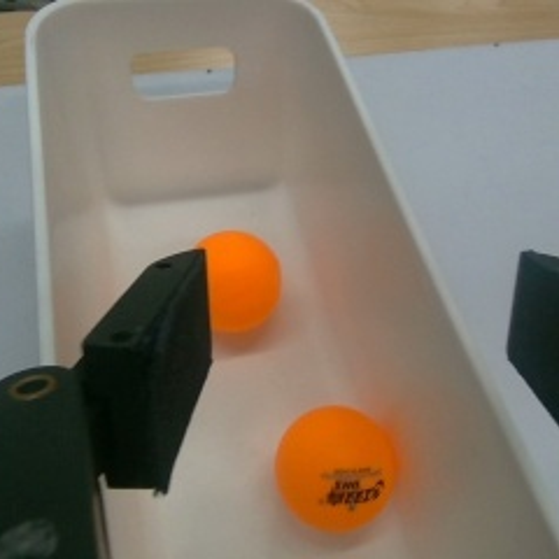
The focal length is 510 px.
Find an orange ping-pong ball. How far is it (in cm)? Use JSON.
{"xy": [243, 262], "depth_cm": 19.4}
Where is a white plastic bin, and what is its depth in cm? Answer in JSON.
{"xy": [252, 157], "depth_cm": 24.1}
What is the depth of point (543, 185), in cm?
28.9
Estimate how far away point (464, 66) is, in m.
0.337
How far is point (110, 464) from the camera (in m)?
0.073
